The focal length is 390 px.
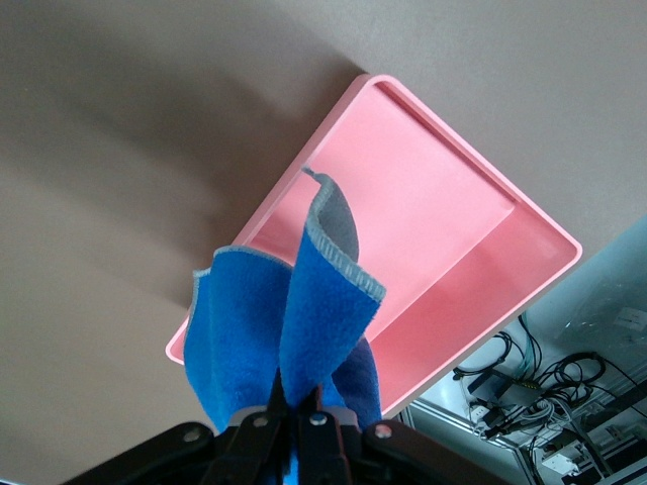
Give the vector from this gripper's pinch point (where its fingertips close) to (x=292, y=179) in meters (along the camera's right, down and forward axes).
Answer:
(-0.014, -0.109, 0.134)

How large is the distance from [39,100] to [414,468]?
420 mm

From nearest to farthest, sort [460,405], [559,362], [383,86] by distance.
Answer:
[383,86]
[559,362]
[460,405]

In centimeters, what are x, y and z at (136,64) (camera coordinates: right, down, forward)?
(-16.4, -15.6, 33.6)

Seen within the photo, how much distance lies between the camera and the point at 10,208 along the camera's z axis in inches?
15.78

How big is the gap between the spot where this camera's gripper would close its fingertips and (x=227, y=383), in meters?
0.03

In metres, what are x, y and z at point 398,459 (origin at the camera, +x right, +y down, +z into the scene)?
(0.018, 0.054, 0.098)

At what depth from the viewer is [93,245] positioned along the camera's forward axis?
1.399 feet

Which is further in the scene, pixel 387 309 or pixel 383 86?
pixel 387 309

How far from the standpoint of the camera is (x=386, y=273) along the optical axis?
45.7cm

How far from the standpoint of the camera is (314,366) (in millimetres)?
145

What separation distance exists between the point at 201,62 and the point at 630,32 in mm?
374

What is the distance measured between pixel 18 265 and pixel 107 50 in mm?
270

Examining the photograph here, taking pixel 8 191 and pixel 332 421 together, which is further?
pixel 8 191

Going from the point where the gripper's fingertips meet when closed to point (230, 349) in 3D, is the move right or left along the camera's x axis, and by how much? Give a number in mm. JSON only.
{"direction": "left", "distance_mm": 30}

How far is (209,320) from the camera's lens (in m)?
0.19

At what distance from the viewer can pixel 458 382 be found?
5.050 feet

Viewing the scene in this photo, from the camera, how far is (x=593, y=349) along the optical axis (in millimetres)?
1470

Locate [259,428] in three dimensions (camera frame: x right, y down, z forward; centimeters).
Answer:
(-1.9, 5.3, 11.2)

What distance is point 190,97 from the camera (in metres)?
0.35

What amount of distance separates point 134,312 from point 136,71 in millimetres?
281

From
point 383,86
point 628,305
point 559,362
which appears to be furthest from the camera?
point 559,362

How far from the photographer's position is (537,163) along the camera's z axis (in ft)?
1.30

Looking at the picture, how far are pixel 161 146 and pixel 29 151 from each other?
0.13 meters

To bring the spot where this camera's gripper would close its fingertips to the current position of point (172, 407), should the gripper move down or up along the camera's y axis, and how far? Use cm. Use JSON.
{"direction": "down", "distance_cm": 18.0}

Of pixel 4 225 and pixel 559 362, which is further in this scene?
pixel 559 362
